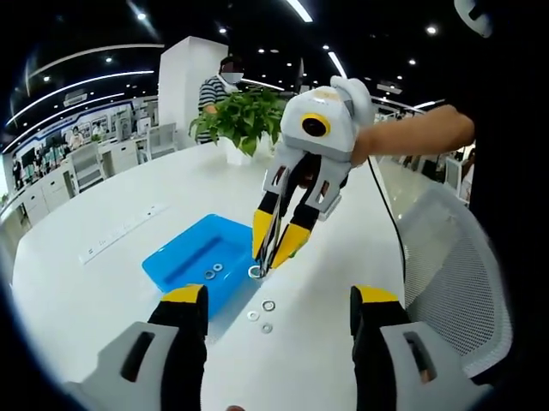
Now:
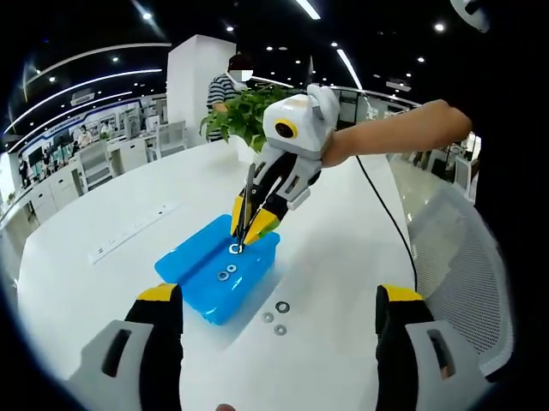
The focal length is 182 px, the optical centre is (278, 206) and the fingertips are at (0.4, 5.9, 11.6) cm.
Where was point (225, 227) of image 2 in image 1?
[213, 227]
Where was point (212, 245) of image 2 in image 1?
[199, 244]
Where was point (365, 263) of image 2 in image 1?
[352, 263]
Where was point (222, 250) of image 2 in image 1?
[210, 249]
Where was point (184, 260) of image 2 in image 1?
[172, 259]
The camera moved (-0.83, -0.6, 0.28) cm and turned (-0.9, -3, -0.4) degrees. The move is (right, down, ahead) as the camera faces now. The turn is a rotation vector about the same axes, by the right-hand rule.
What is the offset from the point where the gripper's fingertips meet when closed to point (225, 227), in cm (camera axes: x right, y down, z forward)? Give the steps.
Same point in image 1: (213, 227)
Lens distortion: small
Corrected for the turn = (213, 227) rotated by (0.9, 3, 0.4) degrees = (224, 223)
Shift in y = 223 - 227 = -4 px, too small to triangulate
Depth ≈ 32.9 cm
Right of the camera ≈ -10.0 cm
Down from the camera ≈ 4.0 cm
From the fingertips = (right, down, depth) - fingertips = (-10.0, 4.0, 32.9) - (0.4, 5.9, 11.6) = (-10.4, -1.9, 21.3) cm
Would closing now pinch that exact spot? no
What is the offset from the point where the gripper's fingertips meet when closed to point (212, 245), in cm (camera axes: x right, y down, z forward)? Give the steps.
Same point in image 1: (199, 244)
Lens distortion: small
Corrected for the turn = (199, 244) rotated by (0.9, 3, 0.4) degrees = (210, 240)
Shift in y = 240 - 245 = -5 px, too small to triangulate
Depth ≈ 30.7 cm
Right of the camera ≈ -11.9 cm
Down from the camera ≈ 7.1 cm
From the fingertips = (right, down, depth) - fingertips = (-11.9, 7.1, 30.7) - (0.4, 5.9, 11.6) = (-12.3, 1.2, 19.1) cm
Would closing now pinch that exact spot? no
